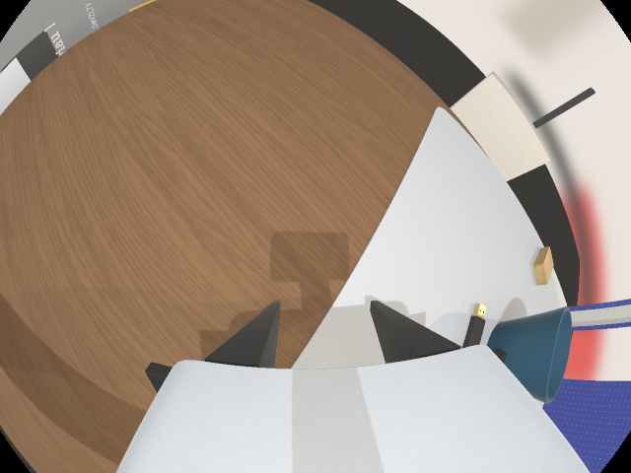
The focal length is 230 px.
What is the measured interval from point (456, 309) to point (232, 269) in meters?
0.168

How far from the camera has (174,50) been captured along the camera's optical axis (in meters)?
0.132

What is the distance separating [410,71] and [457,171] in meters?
0.144

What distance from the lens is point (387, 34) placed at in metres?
1.682

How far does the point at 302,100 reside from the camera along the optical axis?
154mm

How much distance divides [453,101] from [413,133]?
7.428 ft

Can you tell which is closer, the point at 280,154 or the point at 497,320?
the point at 280,154

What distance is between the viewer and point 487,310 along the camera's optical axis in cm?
16.7

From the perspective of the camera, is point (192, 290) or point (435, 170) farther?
point (435, 170)

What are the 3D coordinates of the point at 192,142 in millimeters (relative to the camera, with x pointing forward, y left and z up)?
(123, 78, 60)

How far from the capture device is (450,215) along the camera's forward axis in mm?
172

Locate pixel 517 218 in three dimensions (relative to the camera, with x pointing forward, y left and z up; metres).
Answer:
(0.220, -0.264, 0.024)

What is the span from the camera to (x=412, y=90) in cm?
20.3

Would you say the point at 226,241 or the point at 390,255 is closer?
the point at 226,241

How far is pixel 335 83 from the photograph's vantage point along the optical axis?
169 mm

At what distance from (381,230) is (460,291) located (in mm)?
92

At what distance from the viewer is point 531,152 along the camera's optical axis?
1054mm
